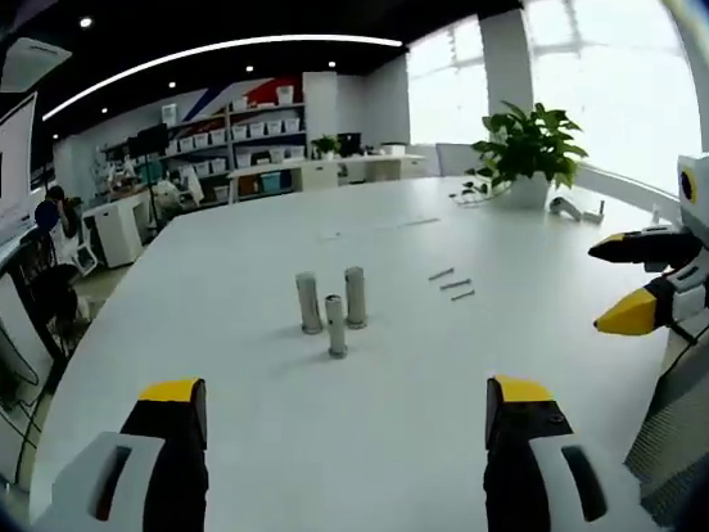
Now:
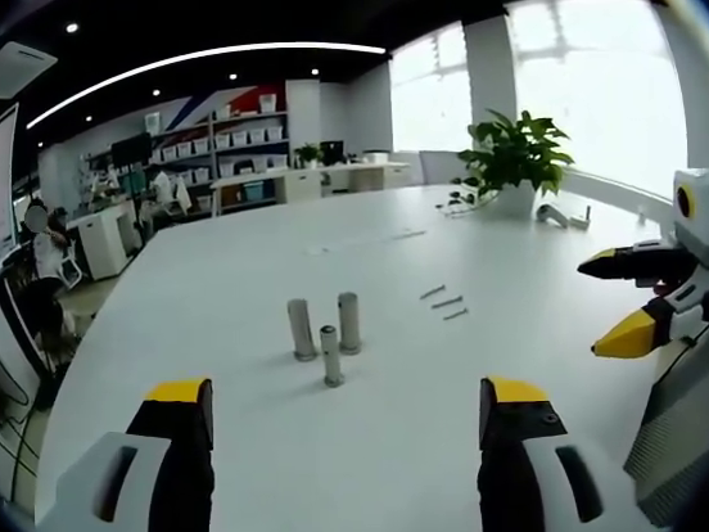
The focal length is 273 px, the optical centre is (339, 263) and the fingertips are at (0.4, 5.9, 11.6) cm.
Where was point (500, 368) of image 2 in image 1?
[507, 352]
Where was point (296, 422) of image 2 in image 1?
[299, 393]
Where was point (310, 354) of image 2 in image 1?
[316, 327]
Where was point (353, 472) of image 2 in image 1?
[355, 447]
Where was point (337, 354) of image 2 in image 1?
[342, 326]
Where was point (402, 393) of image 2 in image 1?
[407, 370]
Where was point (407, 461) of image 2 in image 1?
[410, 442]
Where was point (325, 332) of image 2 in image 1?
[329, 300]
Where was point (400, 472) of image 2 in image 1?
[402, 452]
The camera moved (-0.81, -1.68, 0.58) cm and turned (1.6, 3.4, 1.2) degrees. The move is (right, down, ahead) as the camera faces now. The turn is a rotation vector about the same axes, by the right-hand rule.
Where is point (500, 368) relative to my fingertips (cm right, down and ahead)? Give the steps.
Match in image 1: (507, 352)
Lens distortion: too large to triangulate
Depth ≈ 22.5 cm
Right of the camera ≈ 16.1 cm
Down from the camera ≈ 10.6 cm
From the fingertips = (right, down, depth) - fingertips = (16.1, 10.6, 22.5) - (0.4, 5.9, 11.6) = (15.7, 4.7, 10.9) cm
Between the fingers? no
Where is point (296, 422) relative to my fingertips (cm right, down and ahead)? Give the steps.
Match in image 1: (299, 393)
Lens distortion: too large to triangulate
Depth ≈ 19.7 cm
Right of the camera ≈ -3.6 cm
Down from the camera ≈ 13.2 cm
From the fingertips = (right, down, depth) - fingertips = (-3.6, 13.2, 19.7) - (0.4, 5.9, 11.6) = (-4.0, 7.3, 8.1) cm
Between the fingers? no
